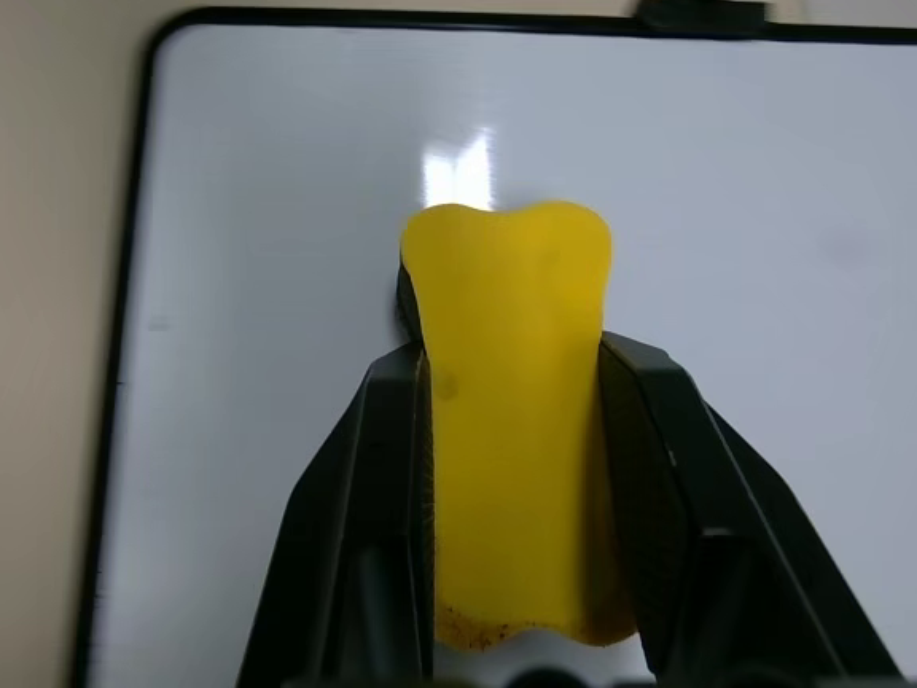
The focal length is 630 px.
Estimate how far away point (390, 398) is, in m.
0.078
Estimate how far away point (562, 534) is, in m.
0.086
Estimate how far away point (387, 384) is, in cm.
8.1
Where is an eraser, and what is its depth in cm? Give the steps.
Position in the image: (510, 433)
Opposite edges: (504, 213), (529, 628)
Size in pixels = √((529 − 504)² + (628 − 213)²) = 416 px
Physical size ≈ 6.2 cm
Distance from the camera = focal length × physical size ÷ size in pixels = 630 × 6.2 ÷ 416 = 9.4 cm
